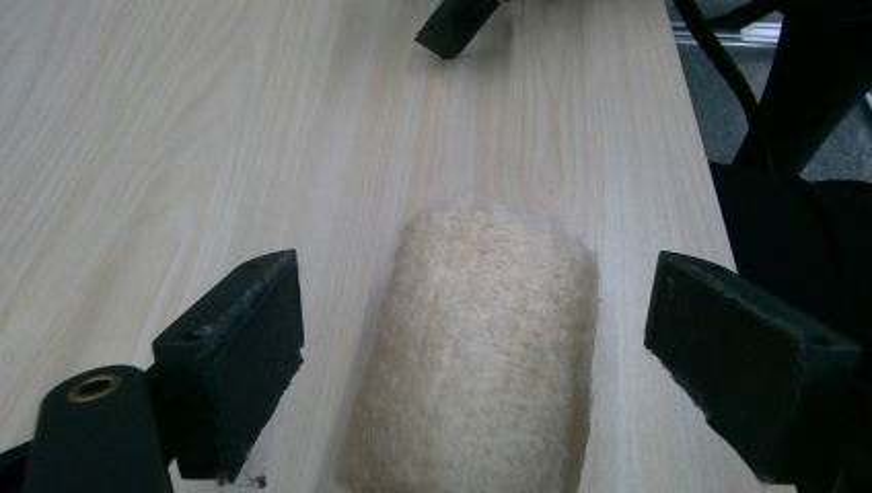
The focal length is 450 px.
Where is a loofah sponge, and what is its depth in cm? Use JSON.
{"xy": [469, 413], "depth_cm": 9.6}
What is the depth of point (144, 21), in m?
0.264
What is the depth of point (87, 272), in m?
0.184
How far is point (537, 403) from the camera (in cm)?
10.1
